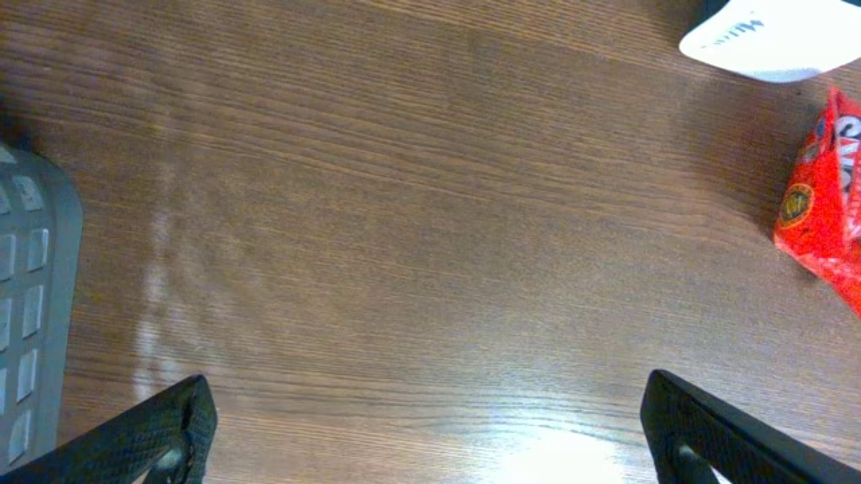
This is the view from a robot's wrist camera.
In the image from the wrist camera, what shift lines the gripper up on the white barcode scanner?
A) left by 7.8 in, down by 2.6 in
B) right by 7.8 in, down by 2.6 in
C) right by 7.8 in, up by 2.6 in
D) left by 7.8 in, up by 2.6 in
C
Lateral offset direction of the red bag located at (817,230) relative to the TCP: left or right?
A) right
B) left
A
How far must the end effector move forward until its tips are level with the white barcode scanner?
A) 8.0 in
B) 53.1 in
C) 15.0 in
D) 28.3 in
A
How far ahead of the fingertips, along the gripper's axis, is the red bag?
A) 35.6 in
B) 7.4 in
C) 3.4 in
D) 16.3 in
B
